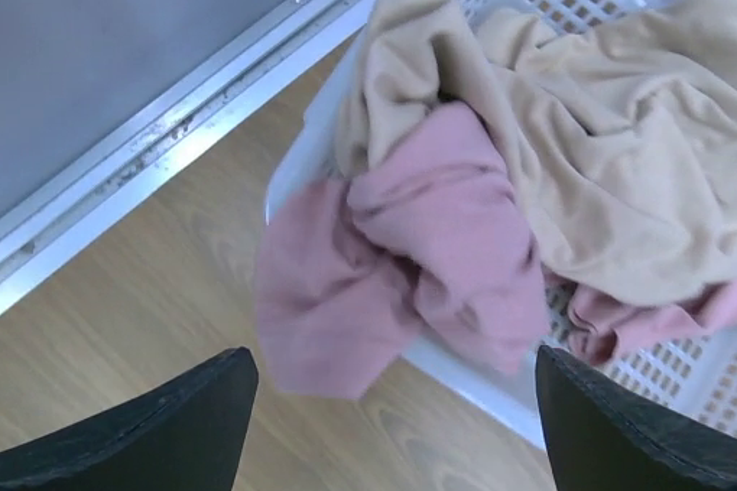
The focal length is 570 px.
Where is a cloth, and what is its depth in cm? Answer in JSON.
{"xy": [399, 249], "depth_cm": 21.5}
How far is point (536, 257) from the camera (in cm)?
24.4
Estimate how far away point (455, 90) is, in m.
0.23
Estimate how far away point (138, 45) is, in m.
0.29
